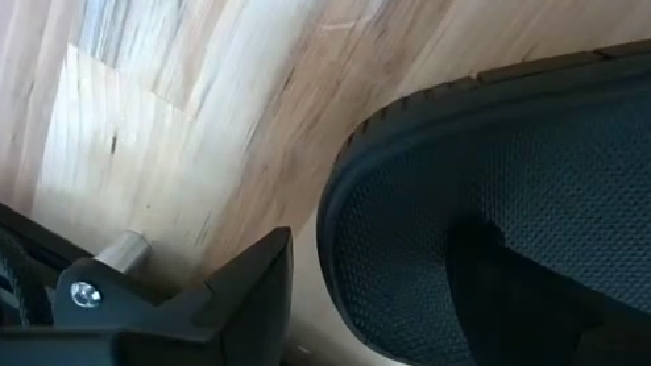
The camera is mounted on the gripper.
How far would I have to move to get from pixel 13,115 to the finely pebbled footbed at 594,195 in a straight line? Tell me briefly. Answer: They're about 17.1 centimetres apart.
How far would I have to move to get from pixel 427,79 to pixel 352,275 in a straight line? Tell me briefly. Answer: They're about 5.6 centimetres apart.
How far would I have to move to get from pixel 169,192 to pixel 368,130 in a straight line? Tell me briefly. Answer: They're about 7.2 centimetres apart.
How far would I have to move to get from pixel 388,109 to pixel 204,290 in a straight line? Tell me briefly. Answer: They're about 6.2 centimetres apart.
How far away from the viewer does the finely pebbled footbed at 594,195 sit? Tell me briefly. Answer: Roughly 9.8 centimetres from the viewpoint.
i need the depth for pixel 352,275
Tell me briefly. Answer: It's about 11.7 centimetres away.
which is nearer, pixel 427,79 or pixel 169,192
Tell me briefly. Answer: The nearer one is pixel 427,79.
